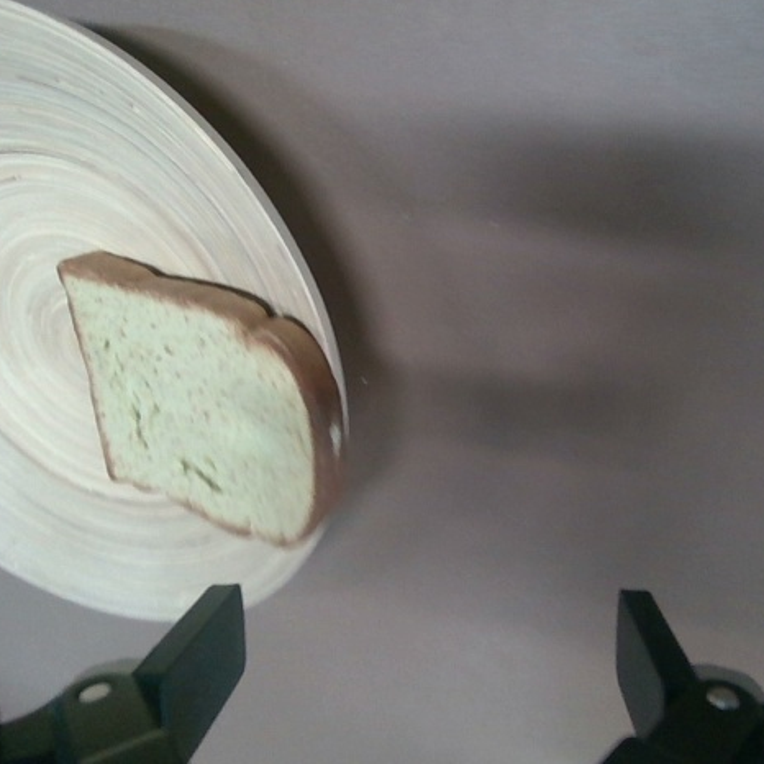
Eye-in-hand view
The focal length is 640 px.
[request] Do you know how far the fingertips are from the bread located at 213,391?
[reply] Looks like 15.0 cm.
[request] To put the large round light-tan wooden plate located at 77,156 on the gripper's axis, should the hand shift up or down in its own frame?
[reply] It's up.
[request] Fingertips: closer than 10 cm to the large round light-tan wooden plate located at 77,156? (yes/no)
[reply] No
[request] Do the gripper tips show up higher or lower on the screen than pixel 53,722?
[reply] In the photo, the gripper tips appear higher than pixel 53,722.
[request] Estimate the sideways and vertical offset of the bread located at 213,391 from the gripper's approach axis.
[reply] It's 9.8 cm left and 4.0 cm up in the gripper's frame.
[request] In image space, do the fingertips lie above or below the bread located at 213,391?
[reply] The fingertips appear below the bread located at 213,391 in the camera image.
